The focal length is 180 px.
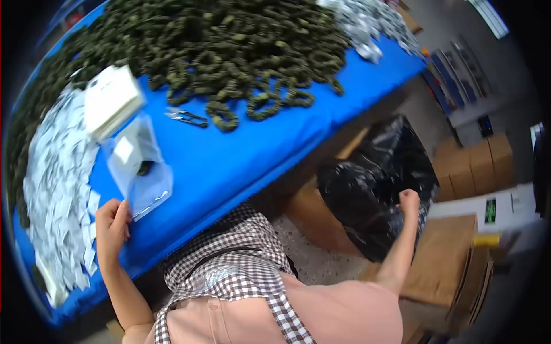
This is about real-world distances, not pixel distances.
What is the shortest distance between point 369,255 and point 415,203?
29.6cm

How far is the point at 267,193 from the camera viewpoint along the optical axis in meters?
1.176

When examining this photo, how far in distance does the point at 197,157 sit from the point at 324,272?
4.131ft

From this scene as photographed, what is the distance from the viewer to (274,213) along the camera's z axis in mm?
1182

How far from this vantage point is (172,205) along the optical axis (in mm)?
272

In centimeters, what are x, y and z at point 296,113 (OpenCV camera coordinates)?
(4.3, -13.2, 37.6)

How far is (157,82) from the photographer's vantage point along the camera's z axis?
26.8cm

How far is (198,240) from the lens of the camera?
1.402ft

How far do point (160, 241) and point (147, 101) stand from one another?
0.956 ft

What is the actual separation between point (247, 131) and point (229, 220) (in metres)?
0.285

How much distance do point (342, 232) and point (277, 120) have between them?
49.4 cm

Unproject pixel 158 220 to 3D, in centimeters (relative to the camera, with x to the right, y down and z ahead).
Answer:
(-21.3, 8.6, 25.7)

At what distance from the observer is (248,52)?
32.2 cm

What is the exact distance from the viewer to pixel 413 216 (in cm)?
36.0

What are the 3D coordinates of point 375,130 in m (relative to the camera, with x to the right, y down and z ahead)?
(0.401, -0.172, 0.628)

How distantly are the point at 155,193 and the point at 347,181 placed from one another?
443mm

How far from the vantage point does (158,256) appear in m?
0.265

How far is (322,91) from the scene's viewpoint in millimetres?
407
